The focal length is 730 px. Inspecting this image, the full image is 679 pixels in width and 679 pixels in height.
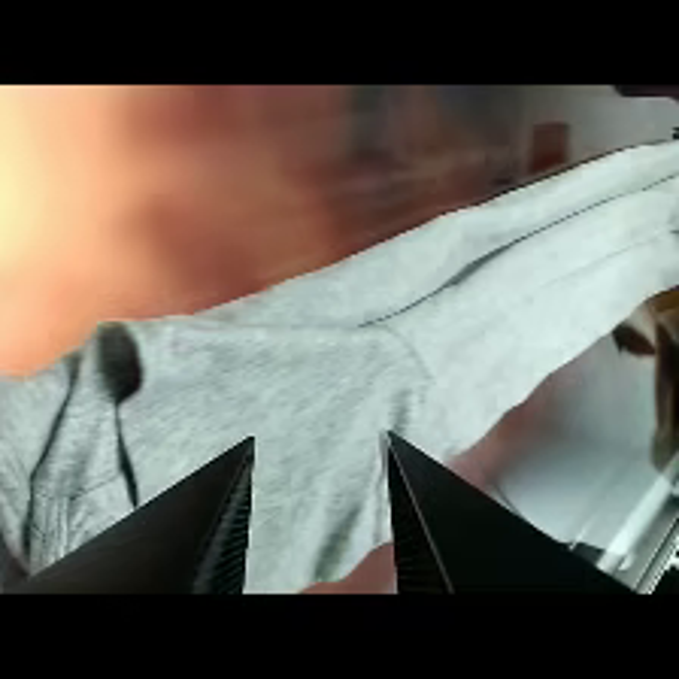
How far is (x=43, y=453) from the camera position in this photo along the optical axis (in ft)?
0.794

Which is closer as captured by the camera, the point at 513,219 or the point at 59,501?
the point at 59,501

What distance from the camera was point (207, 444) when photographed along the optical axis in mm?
296

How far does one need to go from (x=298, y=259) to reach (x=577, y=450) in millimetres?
403

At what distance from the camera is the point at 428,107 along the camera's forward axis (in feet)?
1.223

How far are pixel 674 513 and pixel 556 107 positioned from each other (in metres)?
0.619

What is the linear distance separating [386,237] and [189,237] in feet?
0.406

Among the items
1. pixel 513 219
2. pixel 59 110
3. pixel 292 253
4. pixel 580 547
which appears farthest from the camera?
pixel 580 547

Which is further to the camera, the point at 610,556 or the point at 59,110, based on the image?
the point at 610,556

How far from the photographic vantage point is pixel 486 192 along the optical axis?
1.402ft

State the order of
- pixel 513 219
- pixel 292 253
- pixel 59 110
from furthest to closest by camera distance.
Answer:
pixel 513 219
pixel 292 253
pixel 59 110

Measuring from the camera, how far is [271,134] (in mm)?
295

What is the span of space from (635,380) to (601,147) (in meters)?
0.268

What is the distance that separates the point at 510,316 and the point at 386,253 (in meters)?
0.136

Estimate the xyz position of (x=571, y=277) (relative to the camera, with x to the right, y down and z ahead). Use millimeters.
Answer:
(179, -52, 510)

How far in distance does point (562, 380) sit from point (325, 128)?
0.340 metres

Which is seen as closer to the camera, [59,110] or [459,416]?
[59,110]

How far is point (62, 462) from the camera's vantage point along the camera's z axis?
24.6cm

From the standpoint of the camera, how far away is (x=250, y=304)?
300 millimetres

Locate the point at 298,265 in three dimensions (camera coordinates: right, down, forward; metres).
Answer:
(-0.008, -0.037, 0.319)

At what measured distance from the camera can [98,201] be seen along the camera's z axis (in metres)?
0.242

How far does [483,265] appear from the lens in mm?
432

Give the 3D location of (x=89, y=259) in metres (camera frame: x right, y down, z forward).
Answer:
(-0.075, -0.031, 0.242)
